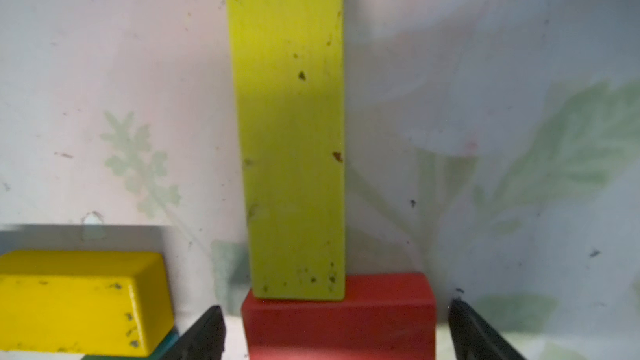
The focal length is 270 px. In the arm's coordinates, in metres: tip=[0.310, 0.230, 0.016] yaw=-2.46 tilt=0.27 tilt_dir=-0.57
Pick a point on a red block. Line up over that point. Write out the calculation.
Red block: at (359, 340)
Where the gripper would land: (328, 311)
Error right in the picture ~ 0.010 m
Error up in the picture ~ 0.001 m
Picture right, in the arm's axes = (cos(yaw), sin(yaw)) = (cos(-2.46), sin(-2.46)) = (-0.777, -0.630)
Picture up, in the arm's axes = (-sin(yaw), cos(yaw)) = (0.630, -0.777)
Move = error right * picture right + error up * picture up = 0.010 * (-0.777, -0.630) + 0.001 * (0.630, -0.777) = (-0.007, -0.007) m
New position = tip + move = (0.310, 0.230) + (-0.007, -0.007) = (0.303, 0.223) m
Length of the move = sqrt((-0.007)**2 + (-0.007)**2) = 0.010 m
Lined up before the move (within 0.02 m)? 0.010 < 0.02, so yes
